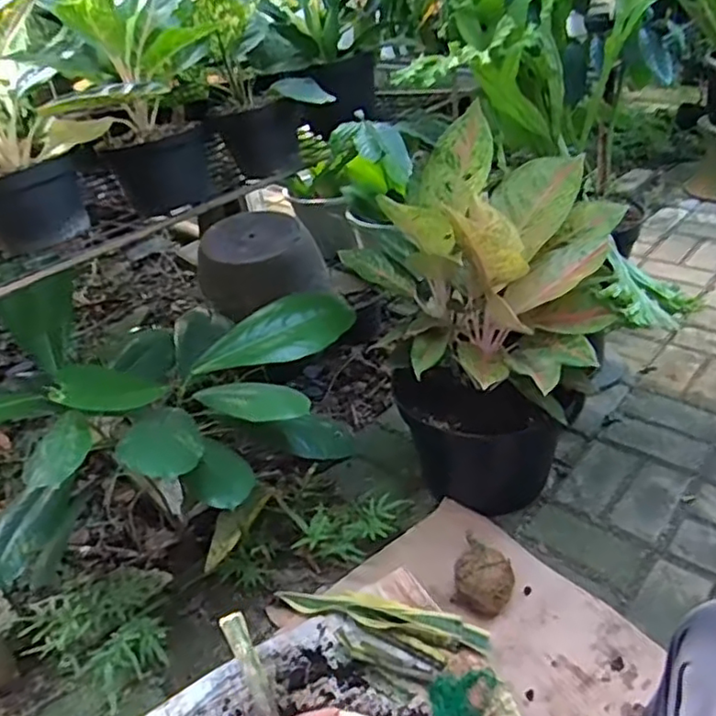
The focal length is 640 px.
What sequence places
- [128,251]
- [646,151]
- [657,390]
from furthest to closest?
[646,151] → [128,251] → [657,390]

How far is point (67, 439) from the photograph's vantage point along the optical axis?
87.4cm

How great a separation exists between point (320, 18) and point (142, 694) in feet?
3.635

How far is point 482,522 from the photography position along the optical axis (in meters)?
1.094

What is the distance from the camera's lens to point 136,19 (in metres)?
0.869

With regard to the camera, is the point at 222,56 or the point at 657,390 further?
the point at 657,390

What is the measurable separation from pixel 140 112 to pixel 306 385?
79.4 cm

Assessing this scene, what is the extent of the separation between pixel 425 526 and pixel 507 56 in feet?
2.546

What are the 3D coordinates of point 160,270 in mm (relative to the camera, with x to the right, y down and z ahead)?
(-651, -291, 2186)

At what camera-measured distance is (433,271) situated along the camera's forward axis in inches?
39.04

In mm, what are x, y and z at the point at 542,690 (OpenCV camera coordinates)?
(255, 459, 873)

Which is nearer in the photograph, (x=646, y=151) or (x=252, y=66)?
(x=252, y=66)

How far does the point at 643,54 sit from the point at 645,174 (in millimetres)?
1401

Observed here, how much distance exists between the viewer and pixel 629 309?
0.986 meters

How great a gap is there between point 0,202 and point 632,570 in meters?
1.056

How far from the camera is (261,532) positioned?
1.141 metres

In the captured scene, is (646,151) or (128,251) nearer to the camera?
(128,251)

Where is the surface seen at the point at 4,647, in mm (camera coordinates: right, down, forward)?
(-508, 418, 973)

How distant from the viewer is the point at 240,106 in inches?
39.36

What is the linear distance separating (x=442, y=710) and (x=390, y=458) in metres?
0.517

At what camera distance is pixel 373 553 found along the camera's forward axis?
3.564 feet

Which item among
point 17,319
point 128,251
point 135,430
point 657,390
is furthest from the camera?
point 128,251

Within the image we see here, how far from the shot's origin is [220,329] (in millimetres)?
1227
